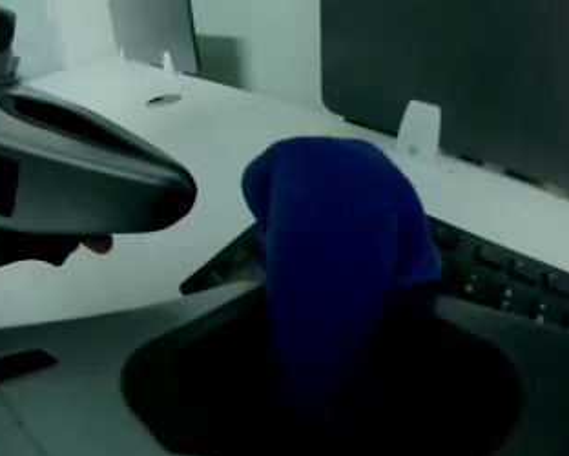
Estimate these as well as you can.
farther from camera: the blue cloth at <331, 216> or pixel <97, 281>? Pixel <97, 281>.
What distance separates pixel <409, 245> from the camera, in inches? 3.7 inches.
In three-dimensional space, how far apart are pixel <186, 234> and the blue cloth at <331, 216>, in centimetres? 17.0 centimetres.
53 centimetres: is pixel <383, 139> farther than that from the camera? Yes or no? No.
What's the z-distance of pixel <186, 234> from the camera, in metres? 0.224 metres.
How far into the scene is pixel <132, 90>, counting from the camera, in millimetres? 553 millimetres.
